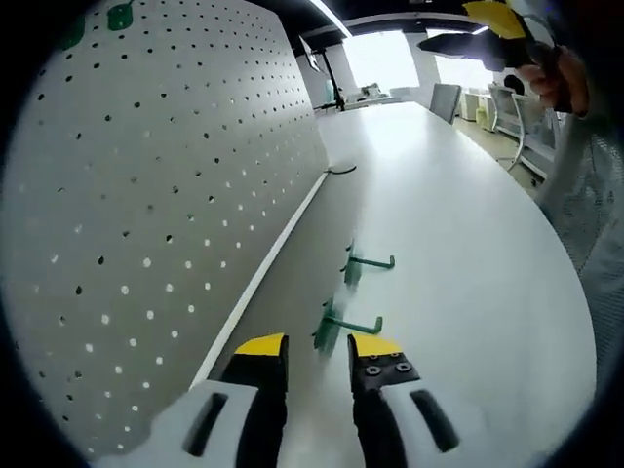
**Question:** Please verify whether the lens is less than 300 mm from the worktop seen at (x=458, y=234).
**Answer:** Yes.

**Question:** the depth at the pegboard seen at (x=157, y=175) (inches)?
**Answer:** It's about 4.3 in away.

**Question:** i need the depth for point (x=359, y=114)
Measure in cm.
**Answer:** The depth is 113.1 cm.

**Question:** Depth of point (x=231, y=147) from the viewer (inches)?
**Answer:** About 6.9 in from the camera.

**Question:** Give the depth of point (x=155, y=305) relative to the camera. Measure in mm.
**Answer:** It's about 105 mm away.

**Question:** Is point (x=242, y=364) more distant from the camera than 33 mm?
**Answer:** Yes.

